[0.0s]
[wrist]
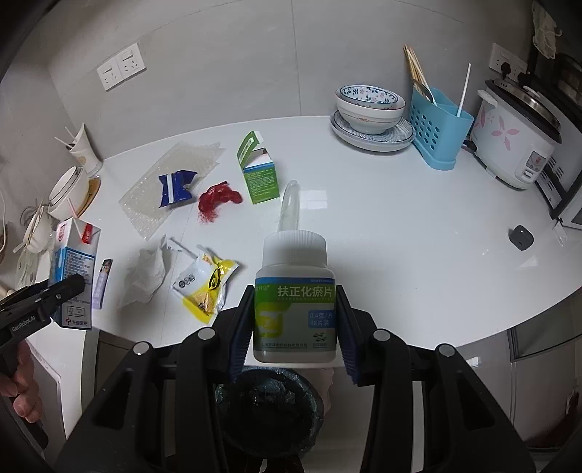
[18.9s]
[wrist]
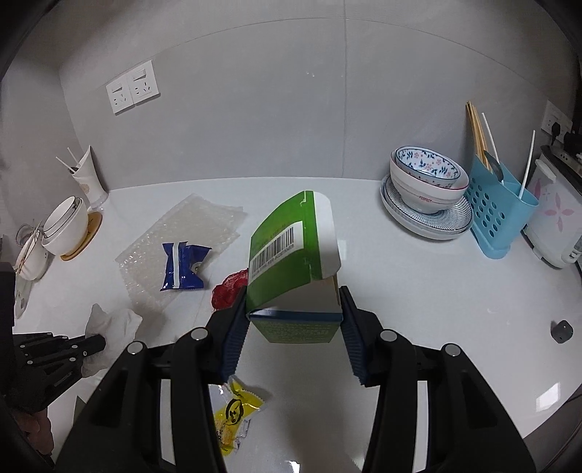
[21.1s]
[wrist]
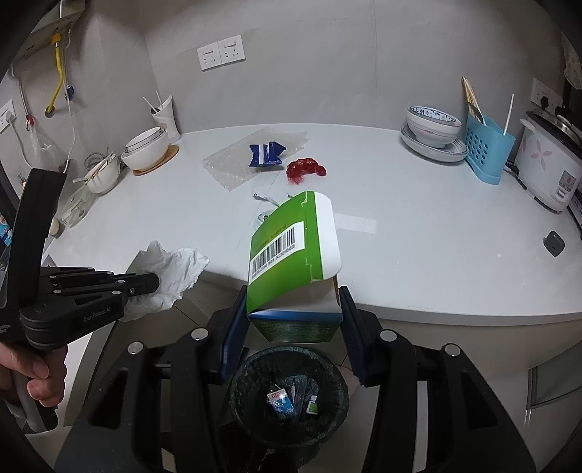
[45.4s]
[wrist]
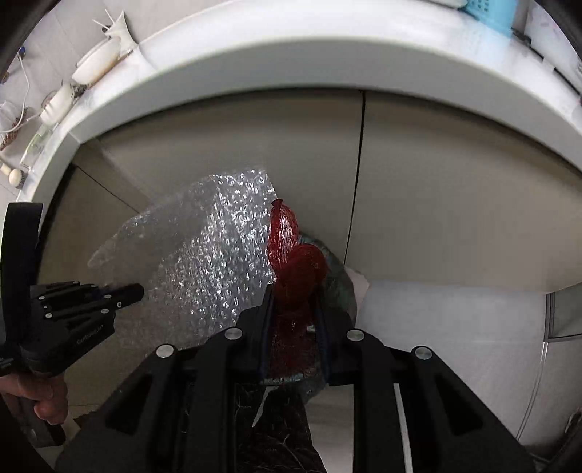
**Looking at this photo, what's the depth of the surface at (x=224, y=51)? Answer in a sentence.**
The depth at the surface at (x=224, y=51) is 4.2 inches.

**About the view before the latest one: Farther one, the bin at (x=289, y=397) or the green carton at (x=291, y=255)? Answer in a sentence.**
Looking at the bin at (x=289, y=397) and the green carton at (x=291, y=255), the one further back is the bin.

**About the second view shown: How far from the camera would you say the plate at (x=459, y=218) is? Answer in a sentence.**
Relative to the camera, the plate at (x=459, y=218) sits at a depth of 13.3 inches.

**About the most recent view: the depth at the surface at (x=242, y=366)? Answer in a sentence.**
The surface at (x=242, y=366) lies at roughly 2.6 inches from the camera.

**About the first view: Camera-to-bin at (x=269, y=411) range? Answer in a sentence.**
Looking through the camera, the bin at (x=269, y=411) is about 23.0 inches away.

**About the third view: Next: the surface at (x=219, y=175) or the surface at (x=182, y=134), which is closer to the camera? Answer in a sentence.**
Of the surface at (x=219, y=175) and the surface at (x=182, y=134), the camera is closer to the surface at (x=219, y=175).

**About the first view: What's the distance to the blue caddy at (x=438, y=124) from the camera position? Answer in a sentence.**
The picture puts the blue caddy at (x=438, y=124) at a depth of 12.8 inches.

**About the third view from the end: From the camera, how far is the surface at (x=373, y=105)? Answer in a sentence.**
The z-distance from the camera to the surface at (x=373, y=105) is 13.4 inches.

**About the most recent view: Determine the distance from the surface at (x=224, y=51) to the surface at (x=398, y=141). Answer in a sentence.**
The estimated distance from the surface at (x=398, y=141) to the surface at (x=224, y=51) is 6.5 inches.

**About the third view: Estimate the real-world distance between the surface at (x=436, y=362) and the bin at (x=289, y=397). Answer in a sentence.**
In the real scene, the surface at (x=436, y=362) and the bin at (x=289, y=397) are separated by 28.4 inches, point to point.

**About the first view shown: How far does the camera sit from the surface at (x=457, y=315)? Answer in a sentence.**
In camera coordinates, the surface at (x=457, y=315) has a depth of 9.3 inches.

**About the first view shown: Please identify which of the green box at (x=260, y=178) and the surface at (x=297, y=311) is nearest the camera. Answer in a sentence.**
The nearer to the camera, of the green box at (x=260, y=178) and the surface at (x=297, y=311), is the surface at (x=297, y=311).

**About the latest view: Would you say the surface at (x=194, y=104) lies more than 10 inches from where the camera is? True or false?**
false

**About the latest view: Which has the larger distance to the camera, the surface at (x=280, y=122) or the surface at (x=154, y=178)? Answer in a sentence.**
Between the surface at (x=280, y=122) and the surface at (x=154, y=178), the one lying at greater depth is the surface at (x=154, y=178).

